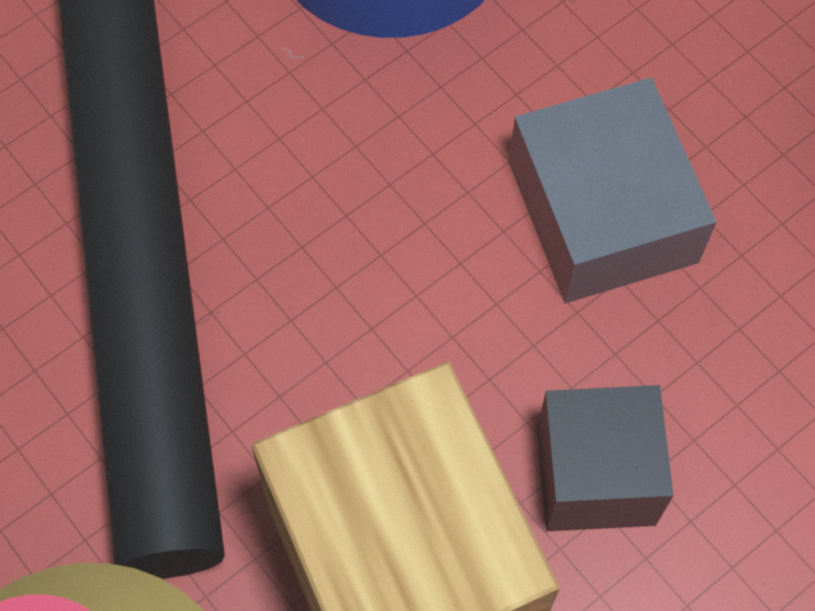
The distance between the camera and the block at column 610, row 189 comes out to 0.384 metres.
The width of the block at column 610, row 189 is 0.042 metres.
